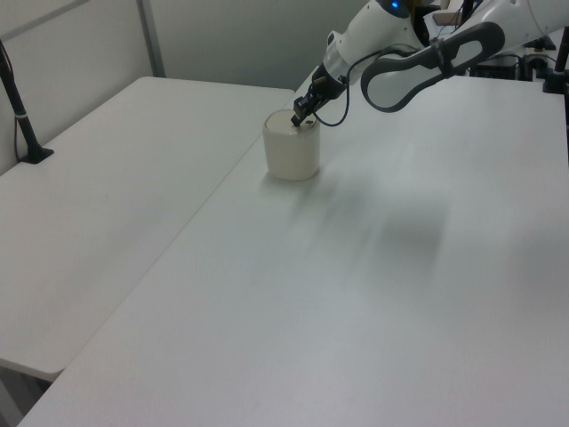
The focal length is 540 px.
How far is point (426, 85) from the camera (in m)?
0.96
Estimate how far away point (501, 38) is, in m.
0.89
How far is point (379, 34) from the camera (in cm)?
101.1
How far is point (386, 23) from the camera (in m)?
0.99
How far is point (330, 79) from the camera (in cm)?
111.9
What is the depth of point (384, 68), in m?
0.97
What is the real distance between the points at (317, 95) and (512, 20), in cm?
41.4
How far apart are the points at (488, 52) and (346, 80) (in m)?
0.29
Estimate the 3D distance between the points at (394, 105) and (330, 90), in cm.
18.6
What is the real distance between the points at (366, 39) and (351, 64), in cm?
6.2
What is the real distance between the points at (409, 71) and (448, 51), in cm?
7.3
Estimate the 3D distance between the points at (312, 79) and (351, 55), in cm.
11.9
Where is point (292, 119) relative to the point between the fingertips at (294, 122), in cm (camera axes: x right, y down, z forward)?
-0.4, -0.3, -1.8
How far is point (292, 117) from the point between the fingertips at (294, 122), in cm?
2.1
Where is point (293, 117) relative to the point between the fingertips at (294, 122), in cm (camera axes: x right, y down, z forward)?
-0.2, -0.7, -2.1
